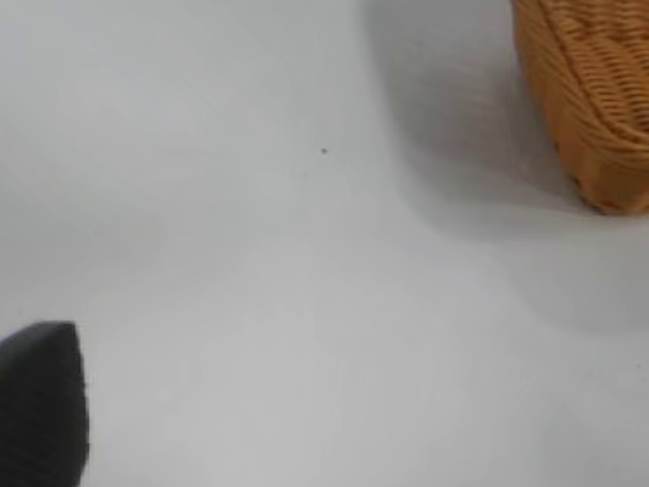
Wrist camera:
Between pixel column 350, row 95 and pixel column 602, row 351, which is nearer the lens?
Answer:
pixel column 602, row 351
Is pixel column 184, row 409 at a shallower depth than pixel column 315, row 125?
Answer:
yes
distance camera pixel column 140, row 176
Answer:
472 mm
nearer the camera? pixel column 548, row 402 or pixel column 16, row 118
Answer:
pixel column 548, row 402
